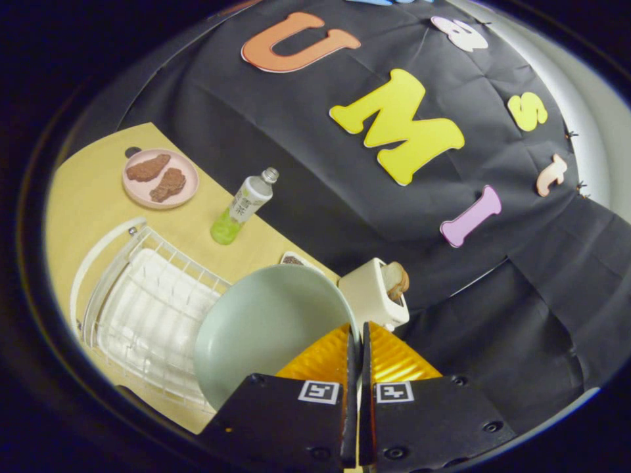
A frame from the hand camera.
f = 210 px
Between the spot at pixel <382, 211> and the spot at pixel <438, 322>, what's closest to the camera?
the spot at pixel <382, 211>
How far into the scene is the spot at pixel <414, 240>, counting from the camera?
roughly 30.1 inches
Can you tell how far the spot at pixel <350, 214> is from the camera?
roughly 27.9 inches
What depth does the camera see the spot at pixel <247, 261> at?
roughly 20.7 inches
